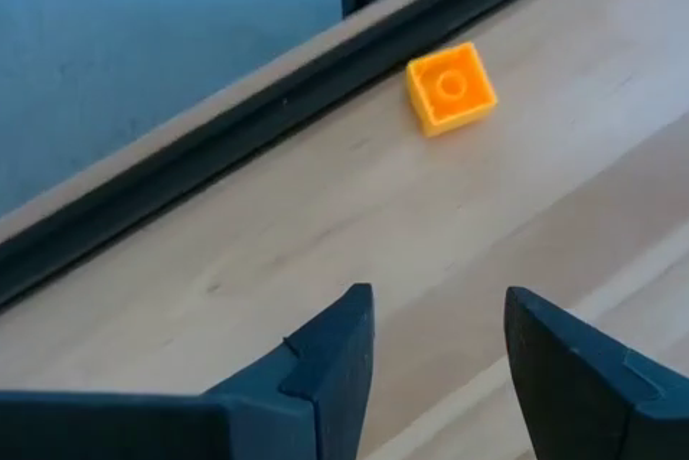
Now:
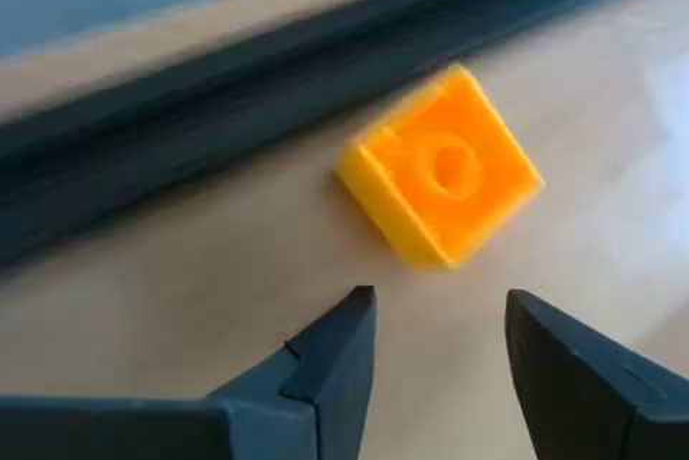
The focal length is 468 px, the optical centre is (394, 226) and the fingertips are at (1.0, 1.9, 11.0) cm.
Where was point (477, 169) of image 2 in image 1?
[465, 85]
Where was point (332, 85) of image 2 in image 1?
[394, 54]
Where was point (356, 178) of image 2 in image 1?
[410, 92]
